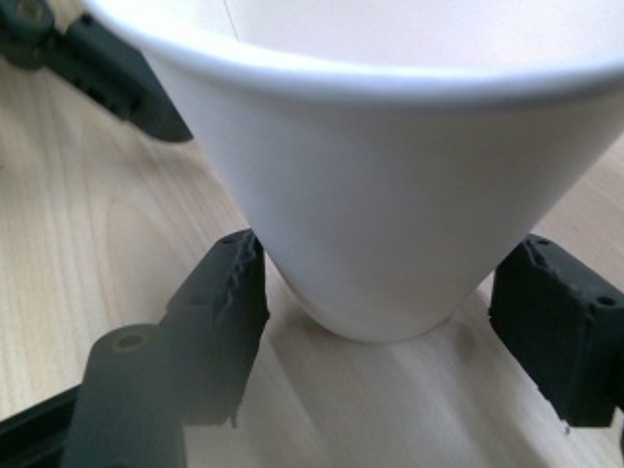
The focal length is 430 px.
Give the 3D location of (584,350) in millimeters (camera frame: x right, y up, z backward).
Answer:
(44, -19, -64)

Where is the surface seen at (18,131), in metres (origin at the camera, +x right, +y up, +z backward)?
(-0.109, 0.038, -0.166)

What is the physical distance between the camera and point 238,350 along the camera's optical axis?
78mm

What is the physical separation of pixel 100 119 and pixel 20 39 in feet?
0.186

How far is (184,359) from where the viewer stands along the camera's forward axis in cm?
6.7

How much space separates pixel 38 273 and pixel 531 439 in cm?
14.2

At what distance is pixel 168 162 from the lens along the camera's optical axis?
0.493ft

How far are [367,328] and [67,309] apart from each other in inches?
3.49

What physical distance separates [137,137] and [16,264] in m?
0.057

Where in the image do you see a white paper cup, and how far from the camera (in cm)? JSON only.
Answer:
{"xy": [389, 195], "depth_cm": 4.4}

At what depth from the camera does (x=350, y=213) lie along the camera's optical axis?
0.159ft

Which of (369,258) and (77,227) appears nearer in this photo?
(369,258)

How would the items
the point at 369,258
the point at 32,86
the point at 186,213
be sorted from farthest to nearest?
the point at 32,86 > the point at 186,213 > the point at 369,258

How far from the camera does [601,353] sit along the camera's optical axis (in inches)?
2.51

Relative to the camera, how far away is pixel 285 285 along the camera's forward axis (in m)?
0.117

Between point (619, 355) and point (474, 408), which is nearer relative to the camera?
point (619, 355)

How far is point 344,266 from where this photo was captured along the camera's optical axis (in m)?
0.061

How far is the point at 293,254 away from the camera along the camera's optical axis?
6.4 centimetres
